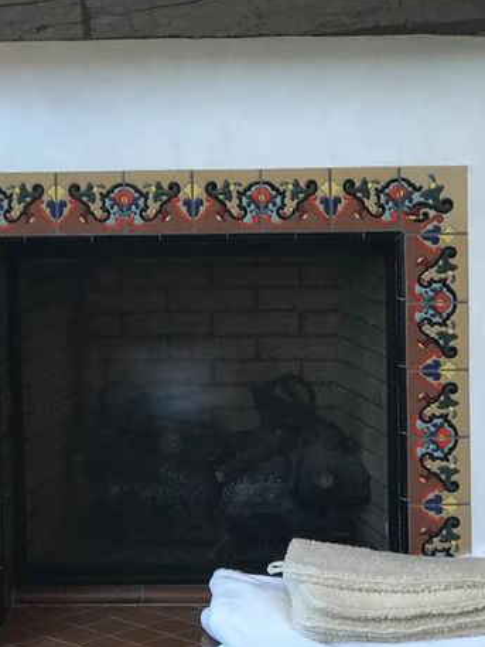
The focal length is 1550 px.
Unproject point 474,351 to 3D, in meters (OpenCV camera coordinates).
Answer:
(0.47, 0.06, 3.16)

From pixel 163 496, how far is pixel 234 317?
43 centimetres

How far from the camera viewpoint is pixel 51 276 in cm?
337

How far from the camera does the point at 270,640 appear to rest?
2953 millimetres

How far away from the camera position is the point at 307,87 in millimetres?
3109

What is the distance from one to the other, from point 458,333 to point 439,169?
336 millimetres

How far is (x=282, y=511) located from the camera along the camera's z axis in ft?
11.3

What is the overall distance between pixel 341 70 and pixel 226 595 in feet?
3.52

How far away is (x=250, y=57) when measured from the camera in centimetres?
310

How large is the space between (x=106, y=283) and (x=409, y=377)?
2.32ft

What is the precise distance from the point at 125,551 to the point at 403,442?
0.70 m

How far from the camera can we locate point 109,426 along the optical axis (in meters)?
3.46

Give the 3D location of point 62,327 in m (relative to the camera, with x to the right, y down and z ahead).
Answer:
(-0.39, 0.01, 3.41)

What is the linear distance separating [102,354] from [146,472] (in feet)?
0.91

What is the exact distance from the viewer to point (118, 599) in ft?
11.1

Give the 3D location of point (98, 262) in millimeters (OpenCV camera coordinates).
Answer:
(-312, -132, 3352)

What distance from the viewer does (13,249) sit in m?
3.23

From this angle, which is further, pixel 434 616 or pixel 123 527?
pixel 123 527

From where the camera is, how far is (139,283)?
339cm
